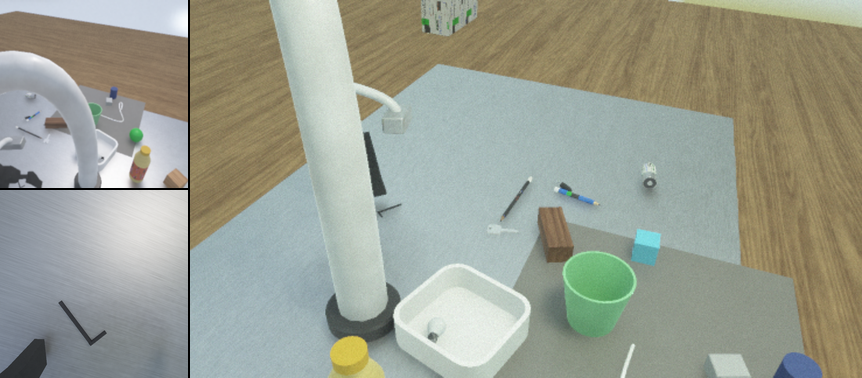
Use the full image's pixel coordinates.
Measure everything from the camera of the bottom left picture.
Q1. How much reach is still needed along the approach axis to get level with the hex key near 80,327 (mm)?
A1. It's 16 mm.

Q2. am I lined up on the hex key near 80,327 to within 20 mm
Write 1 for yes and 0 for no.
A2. 0

